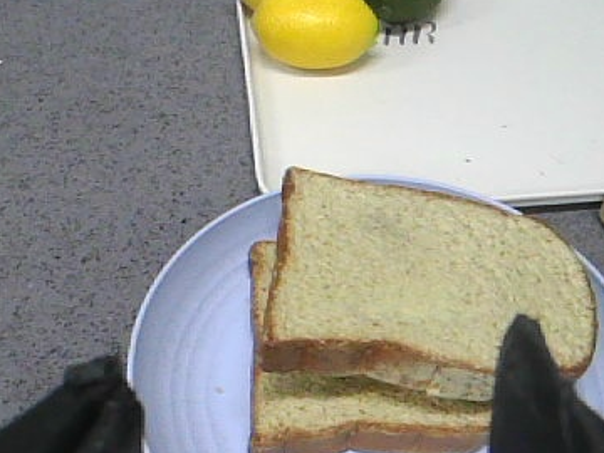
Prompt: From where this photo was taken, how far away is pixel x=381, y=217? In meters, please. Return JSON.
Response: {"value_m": 0.375}

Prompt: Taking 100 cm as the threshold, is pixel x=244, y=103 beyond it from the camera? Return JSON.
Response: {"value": false}

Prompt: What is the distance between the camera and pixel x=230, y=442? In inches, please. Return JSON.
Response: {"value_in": 13.7}

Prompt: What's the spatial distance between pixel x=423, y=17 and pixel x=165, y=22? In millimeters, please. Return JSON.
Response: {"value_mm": 189}

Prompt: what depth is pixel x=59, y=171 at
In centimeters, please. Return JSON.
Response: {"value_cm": 48.4}

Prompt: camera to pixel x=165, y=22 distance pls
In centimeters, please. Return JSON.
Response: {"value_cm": 60.4}

